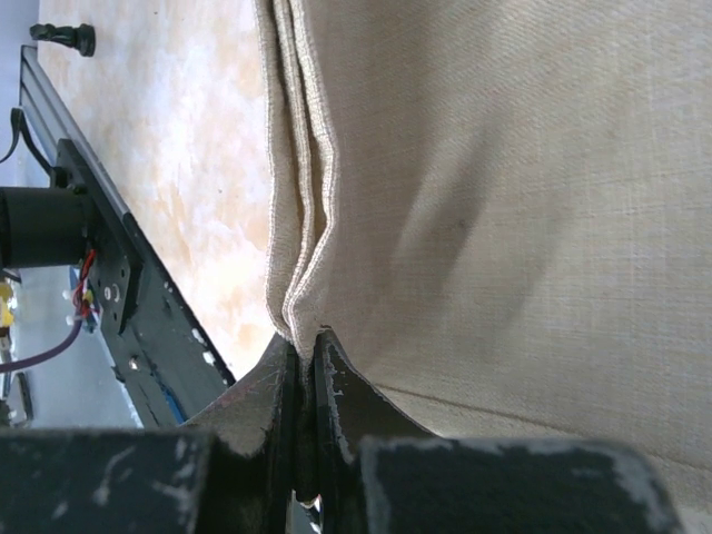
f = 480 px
How far back from the lens is the napkin located at column 541, row 189? (in centimetres) Format: JSON
=> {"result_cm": 12.6}
Which is closer to where the photo was taken from, the spot at column 581, row 418 or the spot at column 1, row 310? Format: JSON
=> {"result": "spot at column 581, row 418"}
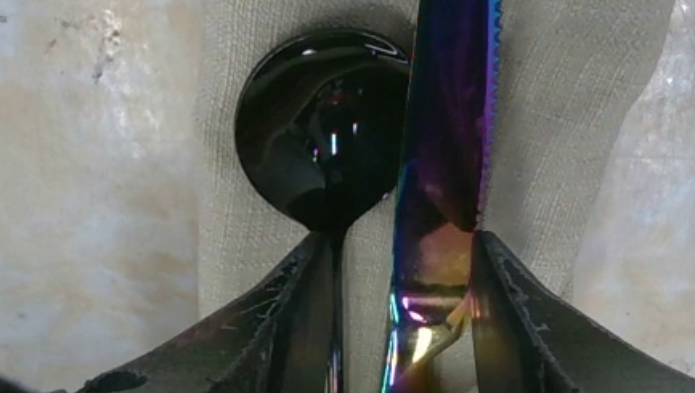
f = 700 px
How far back from the lens is the spot at column 626, row 366? (in centimetres) Format: JSON
=> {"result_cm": 7.8}
Which is closer to where the photo was taken from, the spot at column 73, row 132 or the spoon located at column 323, row 129? Format: JSON
=> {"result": "spoon located at column 323, row 129"}
